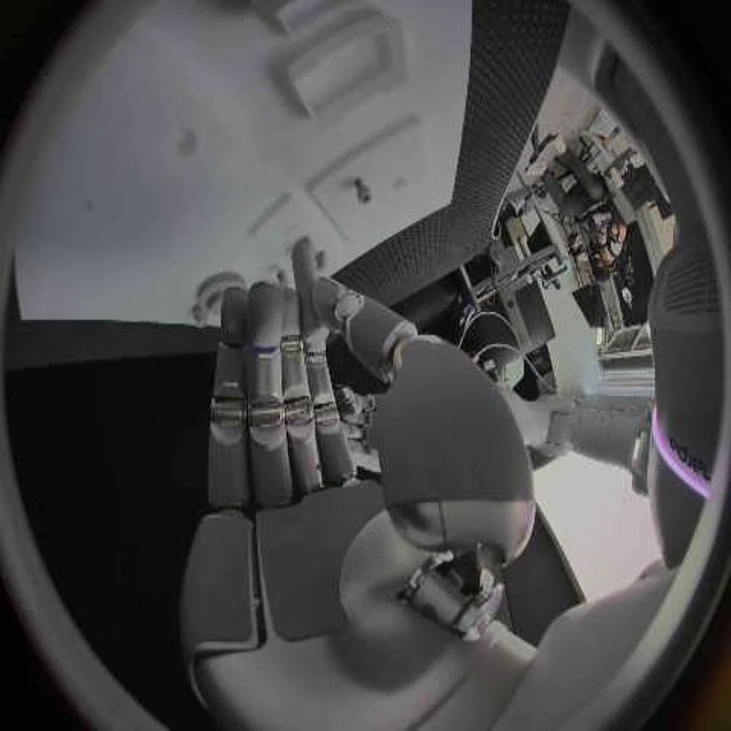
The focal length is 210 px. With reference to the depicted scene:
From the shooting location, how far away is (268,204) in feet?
0.498

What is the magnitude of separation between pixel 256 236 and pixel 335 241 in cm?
10.5

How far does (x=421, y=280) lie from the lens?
578 mm

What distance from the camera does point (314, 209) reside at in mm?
183

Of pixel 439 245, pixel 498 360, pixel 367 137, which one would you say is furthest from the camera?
pixel 498 360

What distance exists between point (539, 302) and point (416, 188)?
1.257m

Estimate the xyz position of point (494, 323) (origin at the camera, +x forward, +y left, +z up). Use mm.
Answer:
(1088, -824, 197)

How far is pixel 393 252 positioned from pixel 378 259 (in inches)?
1.21

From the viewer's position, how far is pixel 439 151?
0.163m

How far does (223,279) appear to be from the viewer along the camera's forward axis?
7.67 inches

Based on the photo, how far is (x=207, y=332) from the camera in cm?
28.0

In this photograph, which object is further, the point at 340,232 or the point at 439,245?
the point at 439,245

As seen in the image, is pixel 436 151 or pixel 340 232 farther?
pixel 340 232

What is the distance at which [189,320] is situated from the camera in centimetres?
21.8

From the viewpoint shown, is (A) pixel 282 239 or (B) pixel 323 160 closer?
(B) pixel 323 160

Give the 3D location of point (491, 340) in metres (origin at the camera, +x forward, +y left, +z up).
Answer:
(1.099, -0.803, 0.114)

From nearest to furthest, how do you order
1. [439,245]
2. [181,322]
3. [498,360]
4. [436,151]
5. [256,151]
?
[256,151], [436,151], [181,322], [439,245], [498,360]

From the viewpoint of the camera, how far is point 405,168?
0.174 metres

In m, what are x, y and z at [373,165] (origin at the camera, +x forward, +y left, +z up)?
(0.158, -0.013, 0.149)

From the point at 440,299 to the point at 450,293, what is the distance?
0.243 ft

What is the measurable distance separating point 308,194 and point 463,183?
0.224 meters

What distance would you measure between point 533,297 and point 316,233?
135.6 centimetres

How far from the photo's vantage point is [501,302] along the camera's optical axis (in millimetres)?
1051
